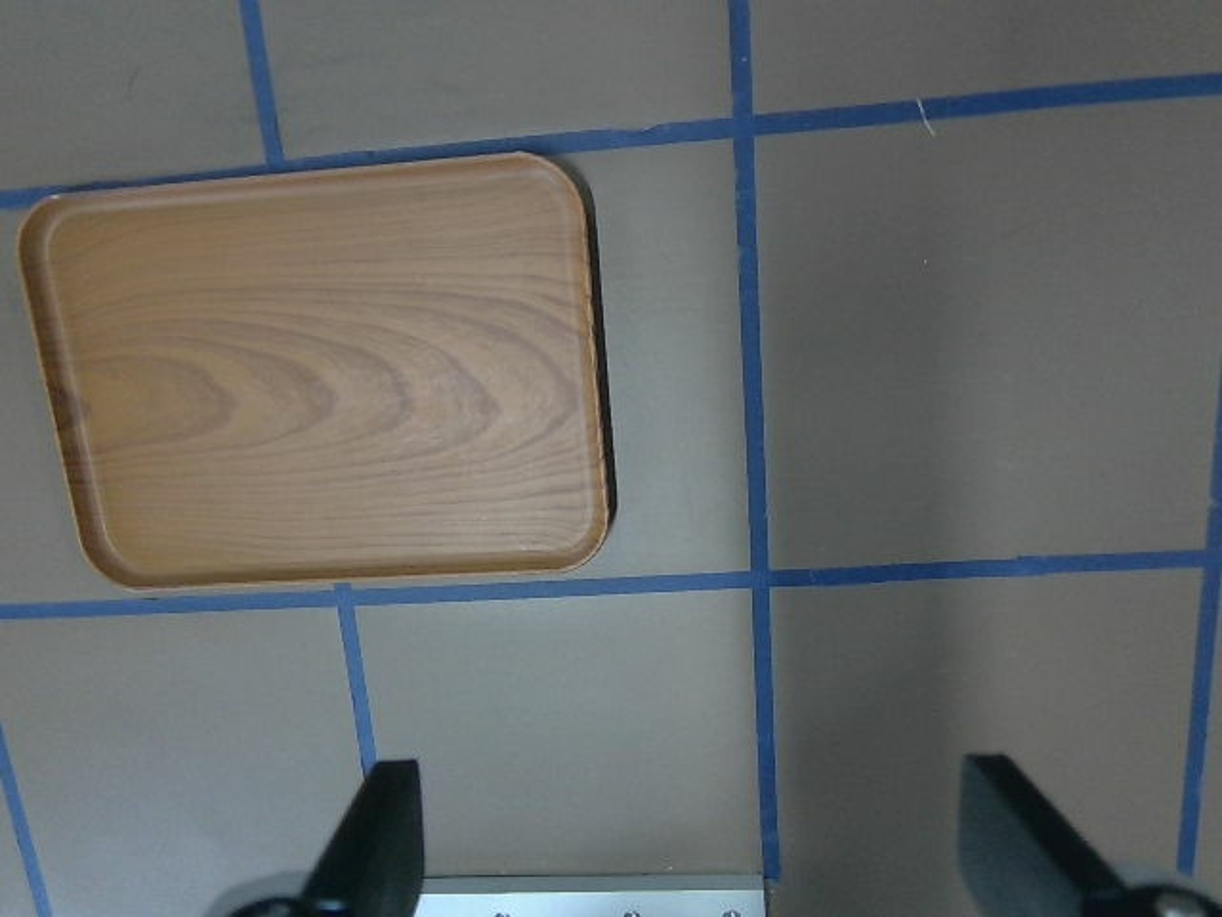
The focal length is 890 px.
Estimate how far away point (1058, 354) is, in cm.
47.2
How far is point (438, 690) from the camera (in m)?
0.508
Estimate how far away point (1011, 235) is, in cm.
45.9
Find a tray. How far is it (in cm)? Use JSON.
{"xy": [316, 373], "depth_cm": 46.5}
